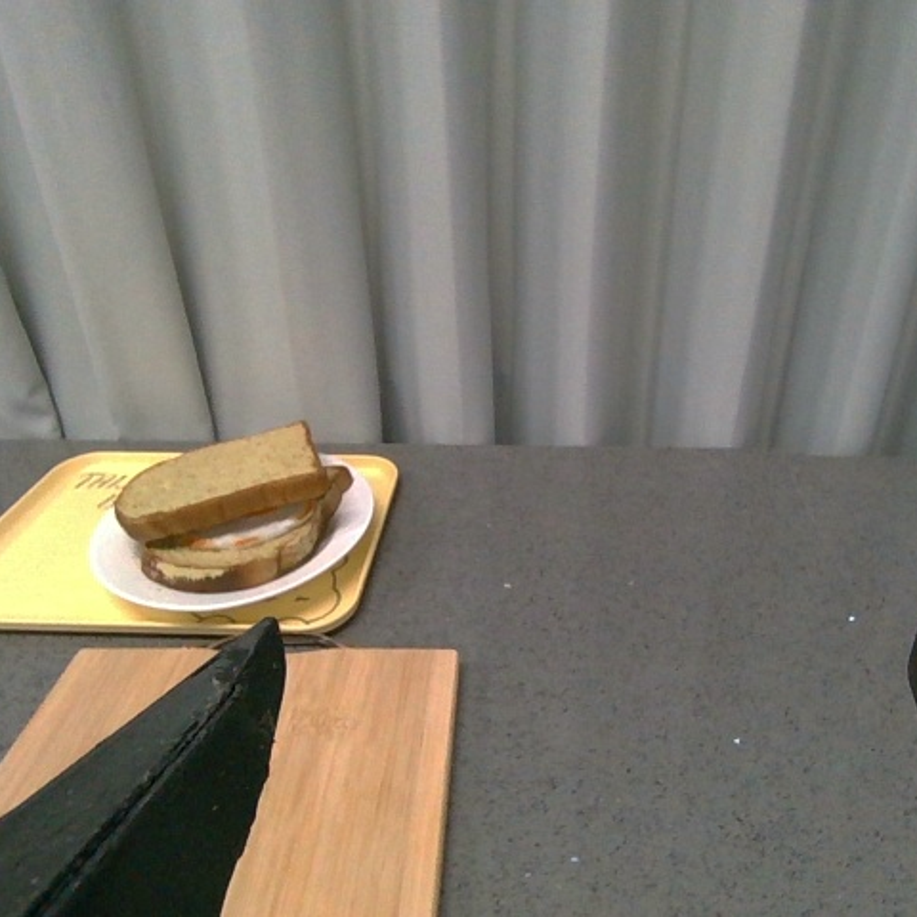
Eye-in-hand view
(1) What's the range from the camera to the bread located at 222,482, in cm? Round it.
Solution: 52 cm.
